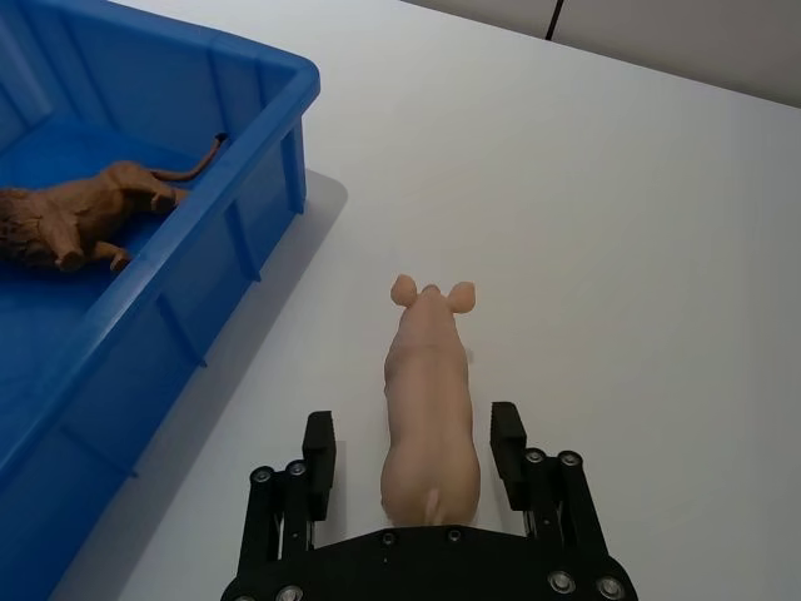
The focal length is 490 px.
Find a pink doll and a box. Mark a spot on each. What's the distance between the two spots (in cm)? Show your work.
Pink doll: at (429, 393), depth ≈ 15.3 cm
Box: at (270, 73), depth ≈ 21.3 cm
Difference in the image plane ≈ 14.4 cm
Depth difference = 21.3 − 15.3 = 6.0 cm
Straight-line distance = √(difference in the image plane² + depth difference²) = √(14.4² + 6.0²) = 15.6 cm
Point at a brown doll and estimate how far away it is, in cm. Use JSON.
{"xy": [88, 214], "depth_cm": 21.0}
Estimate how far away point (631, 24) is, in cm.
36.4
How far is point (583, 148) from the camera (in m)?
0.313
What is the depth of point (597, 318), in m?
0.239
